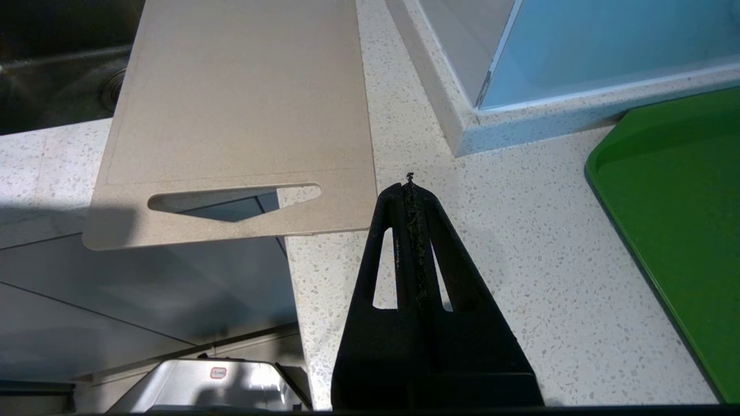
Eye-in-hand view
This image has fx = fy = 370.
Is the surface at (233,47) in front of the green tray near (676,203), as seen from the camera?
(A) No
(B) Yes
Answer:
(A) No
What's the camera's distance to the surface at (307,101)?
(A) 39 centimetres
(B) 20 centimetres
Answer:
(A) 39 centimetres
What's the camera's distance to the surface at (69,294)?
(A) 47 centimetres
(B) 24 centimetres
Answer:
(A) 47 centimetres
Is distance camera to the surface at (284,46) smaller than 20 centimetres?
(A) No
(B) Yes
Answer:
(A) No
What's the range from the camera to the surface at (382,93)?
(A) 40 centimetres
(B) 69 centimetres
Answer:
(A) 40 centimetres
